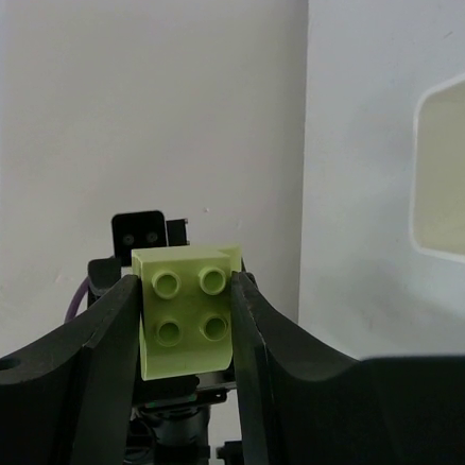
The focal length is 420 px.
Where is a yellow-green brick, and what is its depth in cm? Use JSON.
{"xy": [184, 279], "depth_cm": 14.9}
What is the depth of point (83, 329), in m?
0.093
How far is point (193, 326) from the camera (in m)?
0.149
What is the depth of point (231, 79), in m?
0.778
